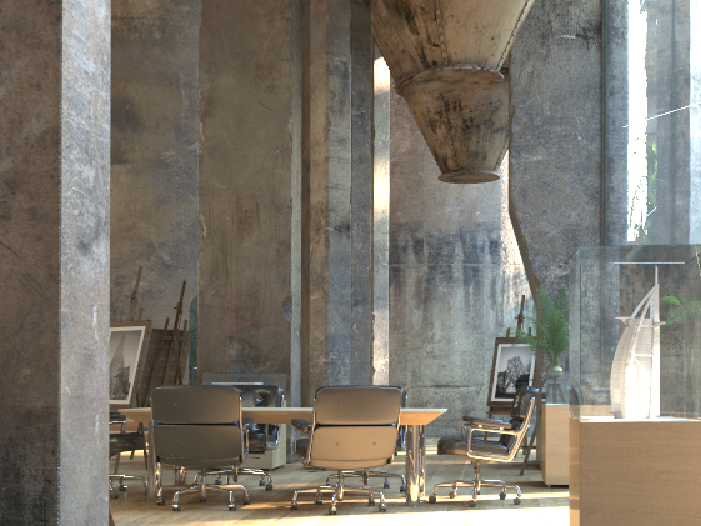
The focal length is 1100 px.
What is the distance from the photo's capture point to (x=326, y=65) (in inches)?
463

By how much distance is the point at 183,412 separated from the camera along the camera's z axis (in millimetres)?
7493

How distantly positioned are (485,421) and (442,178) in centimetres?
732

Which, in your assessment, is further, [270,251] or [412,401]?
[412,401]

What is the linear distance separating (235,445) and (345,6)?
5.95 metres

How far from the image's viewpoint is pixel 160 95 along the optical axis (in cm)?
1992

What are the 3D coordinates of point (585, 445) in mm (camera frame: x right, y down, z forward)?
(1099, 854, 5103)

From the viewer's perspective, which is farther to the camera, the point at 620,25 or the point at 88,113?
the point at 620,25

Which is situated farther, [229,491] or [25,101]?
[229,491]

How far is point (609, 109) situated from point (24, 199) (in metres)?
21.5

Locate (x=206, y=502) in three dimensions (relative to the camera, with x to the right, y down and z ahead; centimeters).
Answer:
(-108, 180, 808)

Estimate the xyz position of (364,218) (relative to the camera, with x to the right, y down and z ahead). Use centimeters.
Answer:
(16, -54, 1354)

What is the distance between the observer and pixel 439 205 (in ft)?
62.0

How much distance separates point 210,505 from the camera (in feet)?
26.0

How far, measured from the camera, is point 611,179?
24.8 metres

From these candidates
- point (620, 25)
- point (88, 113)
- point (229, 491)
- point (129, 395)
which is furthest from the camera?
point (620, 25)

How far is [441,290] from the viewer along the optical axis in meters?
18.7

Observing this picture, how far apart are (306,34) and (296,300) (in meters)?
9.27

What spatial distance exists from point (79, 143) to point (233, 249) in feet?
22.2

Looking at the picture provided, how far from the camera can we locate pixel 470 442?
26.2ft

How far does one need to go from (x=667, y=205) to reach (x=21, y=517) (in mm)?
42288

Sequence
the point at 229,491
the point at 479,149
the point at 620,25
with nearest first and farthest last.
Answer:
1. the point at 229,491
2. the point at 479,149
3. the point at 620,25

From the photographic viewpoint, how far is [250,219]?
41.4 feet
